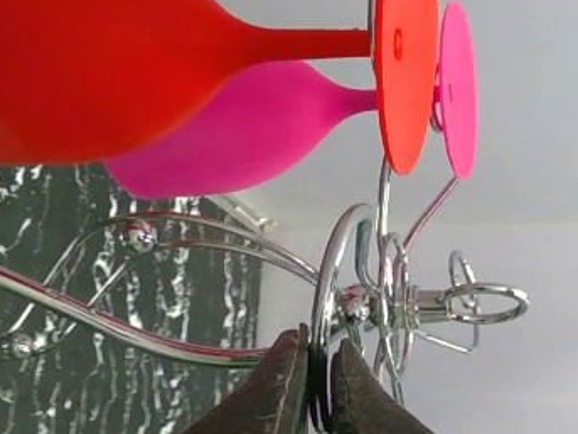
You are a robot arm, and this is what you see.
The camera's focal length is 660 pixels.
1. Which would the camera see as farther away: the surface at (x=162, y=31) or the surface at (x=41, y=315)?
The surface at (x=41, y=315), I'd say.
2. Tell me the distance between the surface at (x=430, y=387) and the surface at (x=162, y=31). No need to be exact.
Close to 76cm.
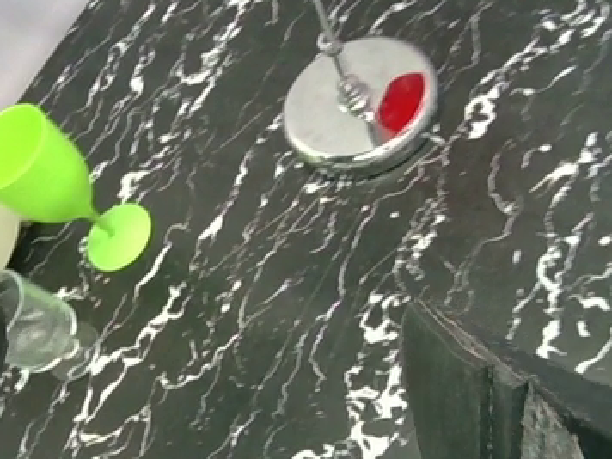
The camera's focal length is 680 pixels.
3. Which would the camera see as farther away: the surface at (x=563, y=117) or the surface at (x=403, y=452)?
The surface at (x=563, y=117), I'd say.
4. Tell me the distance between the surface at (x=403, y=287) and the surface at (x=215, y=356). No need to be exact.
Close to 16cm.
